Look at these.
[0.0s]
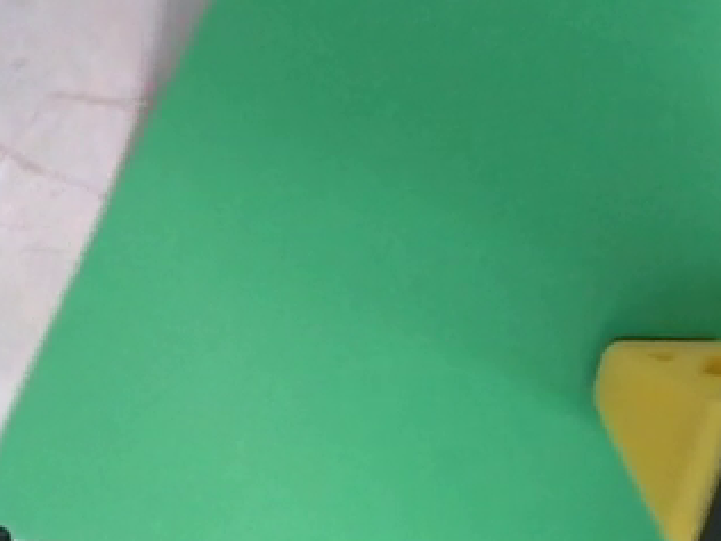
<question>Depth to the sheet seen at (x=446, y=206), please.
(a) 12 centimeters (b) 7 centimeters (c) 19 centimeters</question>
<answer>c</answer>
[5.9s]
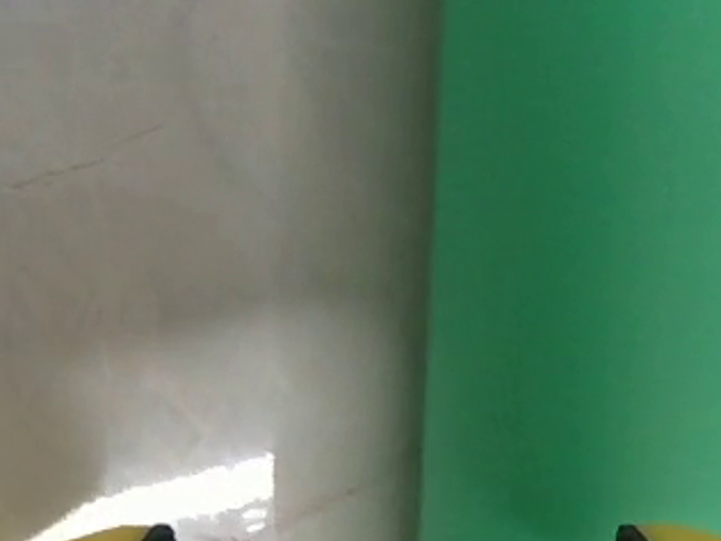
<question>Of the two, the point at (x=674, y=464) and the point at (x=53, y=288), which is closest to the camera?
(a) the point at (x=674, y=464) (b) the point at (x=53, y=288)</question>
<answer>b</answer>
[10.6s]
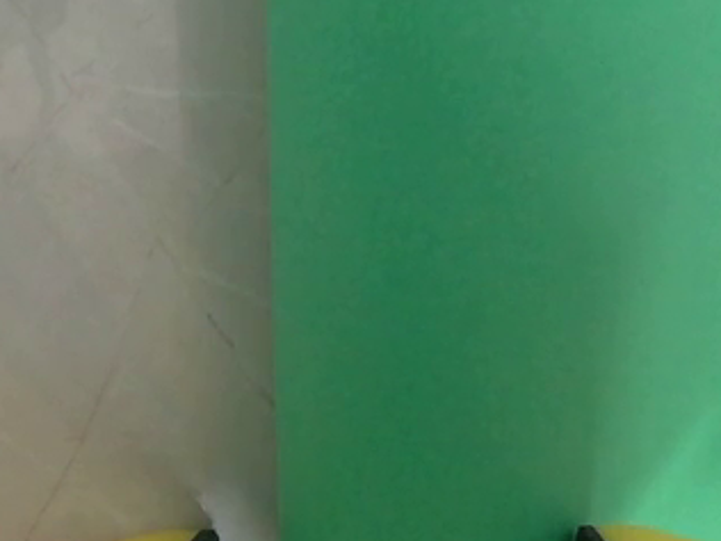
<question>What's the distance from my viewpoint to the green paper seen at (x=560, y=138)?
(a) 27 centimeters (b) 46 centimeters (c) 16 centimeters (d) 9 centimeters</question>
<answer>d</answer>
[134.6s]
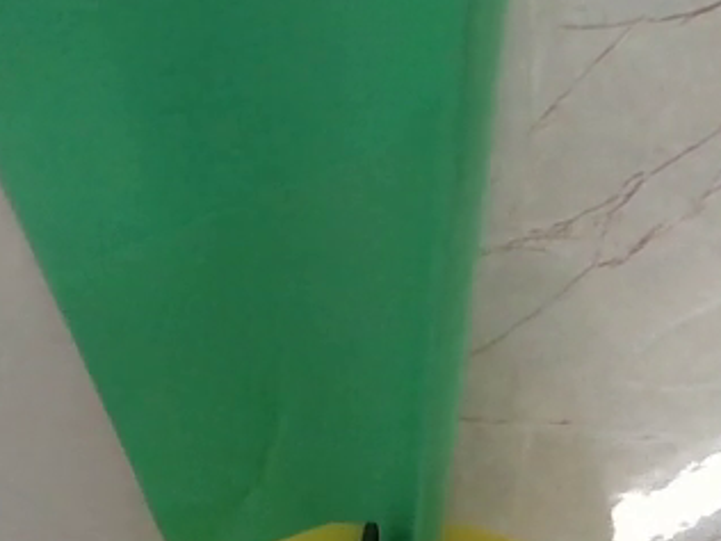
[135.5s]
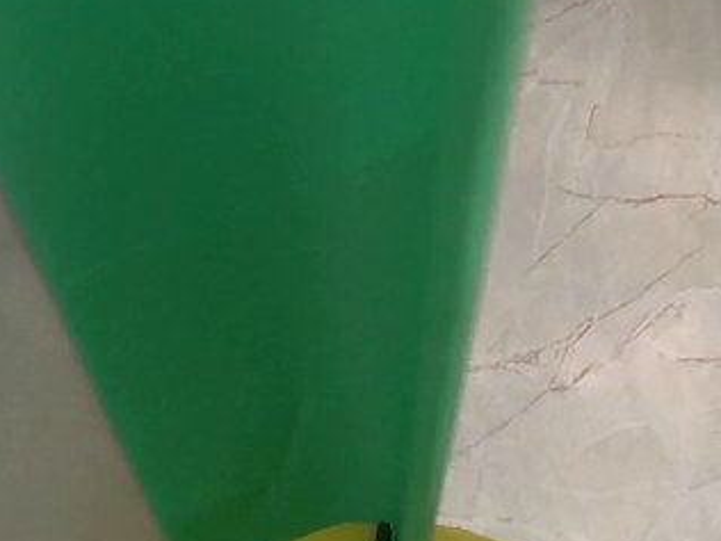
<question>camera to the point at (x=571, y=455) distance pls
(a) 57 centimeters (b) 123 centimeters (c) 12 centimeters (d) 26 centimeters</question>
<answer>c</answer>
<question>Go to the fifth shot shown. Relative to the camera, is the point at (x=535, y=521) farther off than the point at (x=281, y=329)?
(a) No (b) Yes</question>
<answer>b</answer>
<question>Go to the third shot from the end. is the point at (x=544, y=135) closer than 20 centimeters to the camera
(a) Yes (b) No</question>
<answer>a</answer>
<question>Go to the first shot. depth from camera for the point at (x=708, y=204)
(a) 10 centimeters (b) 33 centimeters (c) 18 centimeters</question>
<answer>c</answer>
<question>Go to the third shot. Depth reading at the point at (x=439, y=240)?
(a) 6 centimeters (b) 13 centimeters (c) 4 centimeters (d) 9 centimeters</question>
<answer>d</answer>
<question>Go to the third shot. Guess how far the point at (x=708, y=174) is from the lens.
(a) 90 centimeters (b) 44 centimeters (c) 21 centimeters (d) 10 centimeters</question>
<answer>d</answer>
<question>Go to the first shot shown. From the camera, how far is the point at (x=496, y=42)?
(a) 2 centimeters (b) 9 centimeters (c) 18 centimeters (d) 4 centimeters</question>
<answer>c</answer>
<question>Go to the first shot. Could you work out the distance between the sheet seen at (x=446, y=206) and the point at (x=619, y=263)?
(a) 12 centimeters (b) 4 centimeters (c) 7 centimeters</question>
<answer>b</answer>
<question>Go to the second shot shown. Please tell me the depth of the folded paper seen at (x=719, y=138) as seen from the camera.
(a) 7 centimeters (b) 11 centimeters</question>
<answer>b</answer>
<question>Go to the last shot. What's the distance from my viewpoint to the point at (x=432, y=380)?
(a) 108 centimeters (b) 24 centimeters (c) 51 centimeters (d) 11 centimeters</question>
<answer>d</answer>
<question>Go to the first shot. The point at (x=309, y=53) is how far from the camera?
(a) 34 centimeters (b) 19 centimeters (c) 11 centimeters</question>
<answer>b</answer>
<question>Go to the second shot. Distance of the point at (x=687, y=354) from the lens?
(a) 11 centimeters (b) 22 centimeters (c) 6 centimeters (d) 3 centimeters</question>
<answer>a</answer>
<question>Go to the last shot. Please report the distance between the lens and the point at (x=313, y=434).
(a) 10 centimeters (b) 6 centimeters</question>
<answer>a</answer>
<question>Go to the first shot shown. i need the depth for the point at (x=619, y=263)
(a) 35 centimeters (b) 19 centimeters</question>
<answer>b</answer>
